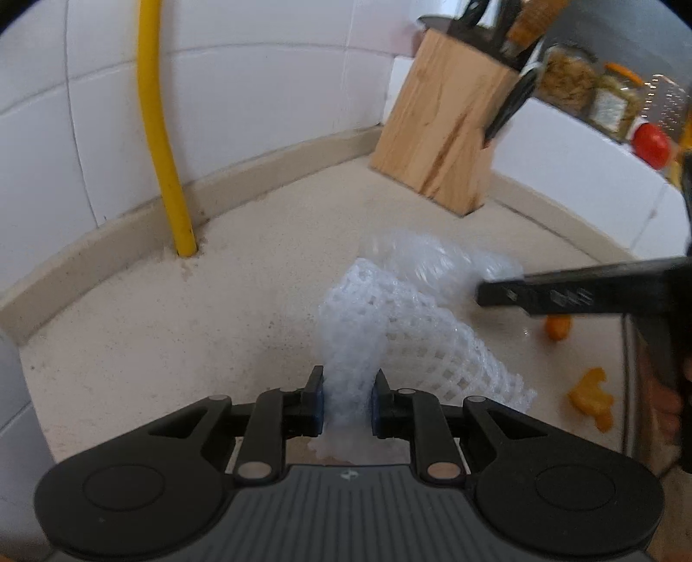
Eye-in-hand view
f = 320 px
Query: Please tell me the depth of the point at (x=189, y=174) as seen from the camera.
Result: 26.2cm
Query: Looking at this photo, what's the depth of the beige counter at pixel (x=173, y=311)?
Result: 21.1cm
Query: What's the z-distance of the point at (x=147, y=126) from the camera?
Result: 18.4cm
Query: Depth order question: does the point at (x=431, y=142) come after the point at (x=140, y=197) going away from the camera? Return a boolean.
Result: true
Query: From this vantage point, how far off is the point at (x=148, y=386)?
Result: 16.8cm
Query: What's the as-the-crow-flies distance from the point at (x=402, y=344) to the beige counter at pixel (x=173, y=311)?
Result: 16.8cm
Query: distance from camera to the point at (x=402, y=344)?
Result: 13.5cm
